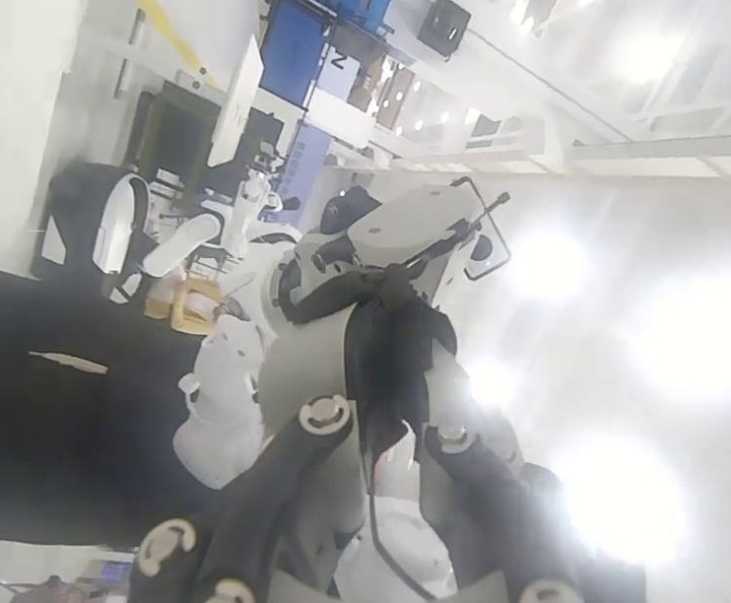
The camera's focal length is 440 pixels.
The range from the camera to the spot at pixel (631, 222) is 5.38 m.
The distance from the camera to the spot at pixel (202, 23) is 3.59 m.
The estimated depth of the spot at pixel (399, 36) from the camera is 5.34 m.
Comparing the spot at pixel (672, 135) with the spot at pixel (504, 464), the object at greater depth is the spot at pixel (672, 135).
